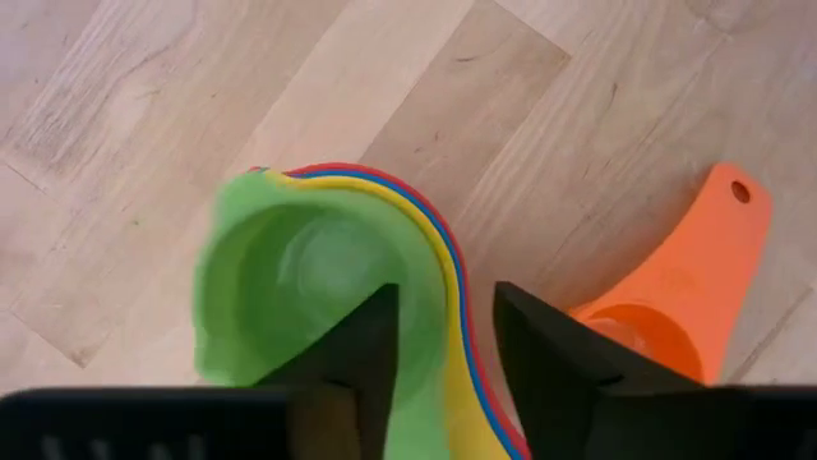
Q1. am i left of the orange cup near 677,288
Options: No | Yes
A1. Yes

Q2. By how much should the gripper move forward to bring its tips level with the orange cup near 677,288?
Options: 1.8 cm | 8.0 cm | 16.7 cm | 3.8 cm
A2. 3.8 cm

